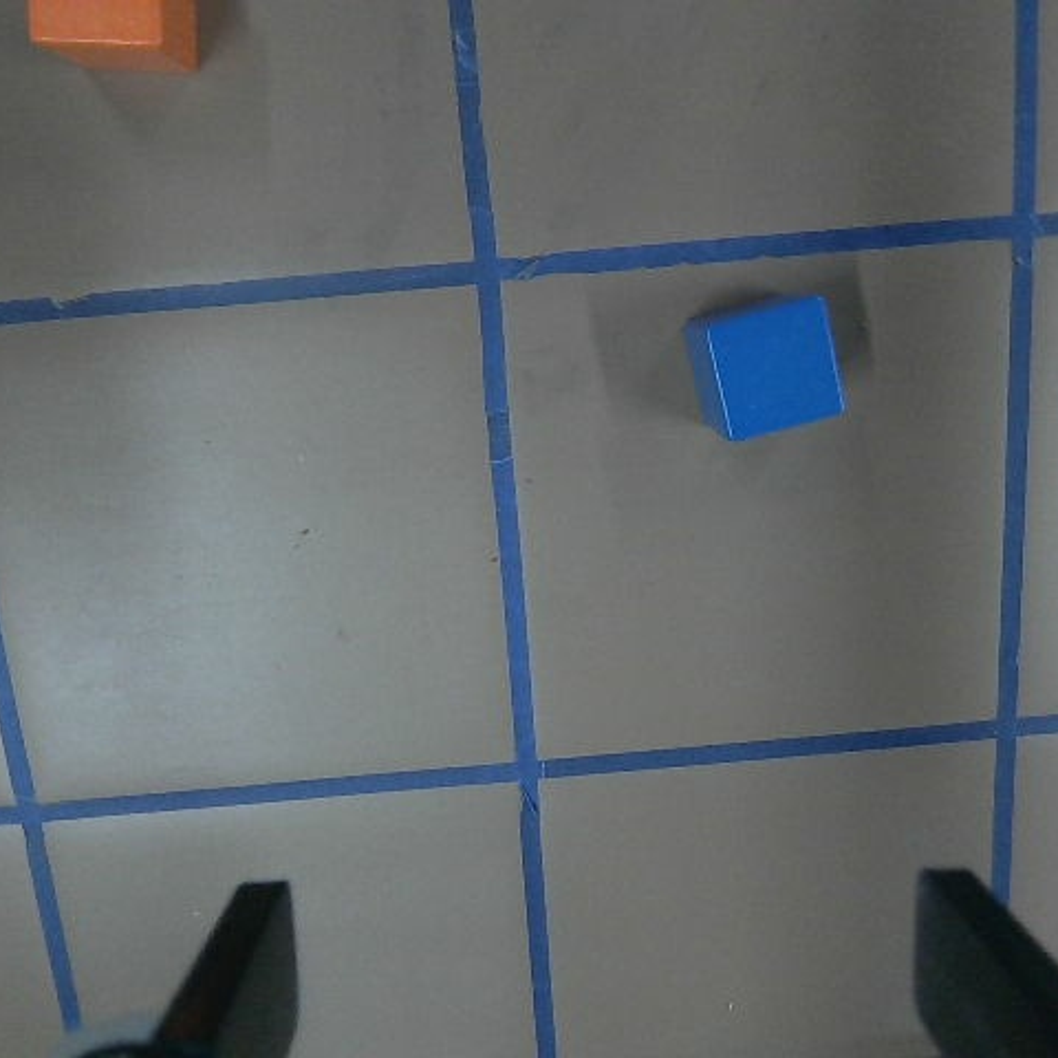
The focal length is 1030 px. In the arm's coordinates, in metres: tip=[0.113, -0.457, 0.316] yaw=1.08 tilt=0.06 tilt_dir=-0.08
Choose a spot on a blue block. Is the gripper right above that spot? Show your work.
Blue block: pixel (761, 358)
Spot straight below the gripper: (533, 541)
Gap right in the image ≈ 0.091 m
Gap up in the image ≈ 0.082 m
Image right, in the arm's axes = (cos(yaw), sin(yaw)) = (cos(1.08), sin(1.08)) = (0.471, 0.882)
Image up, in the arm's axes = (-sin(yaw), cos(yaw)) = (-0.882, 0.471)
Move = gap right × image right + gap up × image up = 0.091 × (0.471, 0.882) + 0.082 × (-0.882, 0.471) = (-0.029, 0.119) m
New position = tip + move = (0.113, -0.457) + (-0.029, 0.119) = (0.084, -0.338) m
Length of the move = √((-0.029)² + 0.119²) = 0.122 m
Lined up (within 0.02 m)? 0.122 ≥ 0.02, so no
